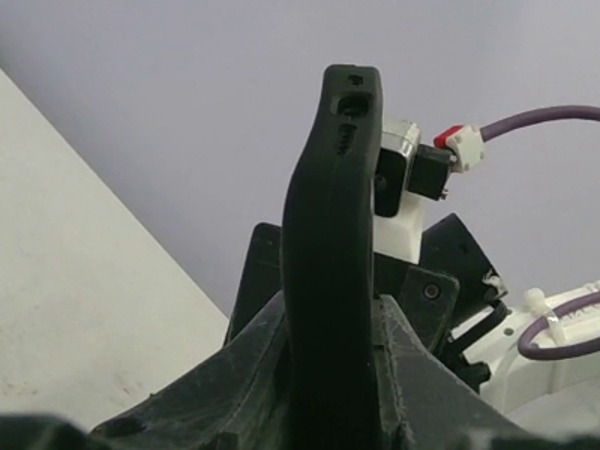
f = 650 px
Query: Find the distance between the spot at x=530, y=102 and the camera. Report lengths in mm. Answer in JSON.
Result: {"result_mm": 780}
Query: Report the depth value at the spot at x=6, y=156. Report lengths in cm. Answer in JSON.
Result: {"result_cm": 69.8}
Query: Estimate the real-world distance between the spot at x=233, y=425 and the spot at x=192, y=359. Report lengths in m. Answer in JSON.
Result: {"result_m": 0.628}
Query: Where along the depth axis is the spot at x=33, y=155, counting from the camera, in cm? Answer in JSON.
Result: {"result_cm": 74.6}
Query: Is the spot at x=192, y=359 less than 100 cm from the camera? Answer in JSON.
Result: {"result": true}
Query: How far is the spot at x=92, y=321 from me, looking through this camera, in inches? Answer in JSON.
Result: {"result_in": 23.7}
